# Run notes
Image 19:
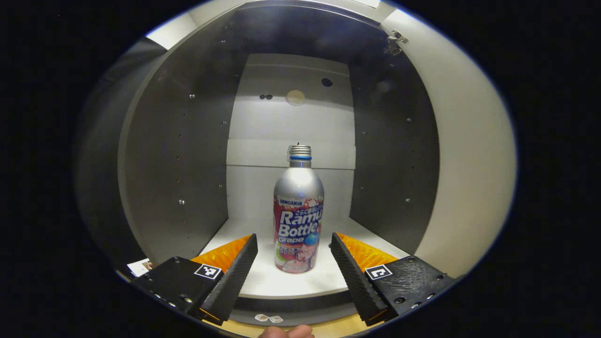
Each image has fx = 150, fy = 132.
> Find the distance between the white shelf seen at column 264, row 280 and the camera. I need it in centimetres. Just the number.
13.5
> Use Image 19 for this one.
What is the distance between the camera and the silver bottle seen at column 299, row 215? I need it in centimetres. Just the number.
14.9
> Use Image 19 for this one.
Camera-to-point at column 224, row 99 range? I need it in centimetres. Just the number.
26.2
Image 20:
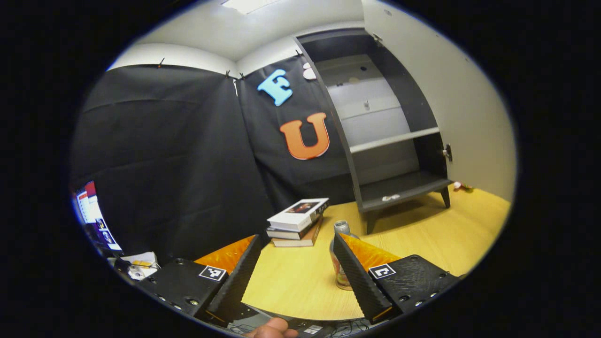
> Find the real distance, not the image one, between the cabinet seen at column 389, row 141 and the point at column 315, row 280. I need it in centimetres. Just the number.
45.3
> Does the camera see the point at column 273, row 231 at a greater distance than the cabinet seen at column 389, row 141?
Yes.
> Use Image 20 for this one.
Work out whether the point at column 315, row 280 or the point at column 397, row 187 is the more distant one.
point at column 397, row 187
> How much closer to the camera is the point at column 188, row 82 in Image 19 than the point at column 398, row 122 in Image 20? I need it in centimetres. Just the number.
42.9
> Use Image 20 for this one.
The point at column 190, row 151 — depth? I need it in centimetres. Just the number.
62.5
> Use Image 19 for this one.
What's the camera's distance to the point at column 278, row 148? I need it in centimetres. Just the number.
33.9
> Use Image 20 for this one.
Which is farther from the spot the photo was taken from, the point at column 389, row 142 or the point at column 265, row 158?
point at column 265, row 158
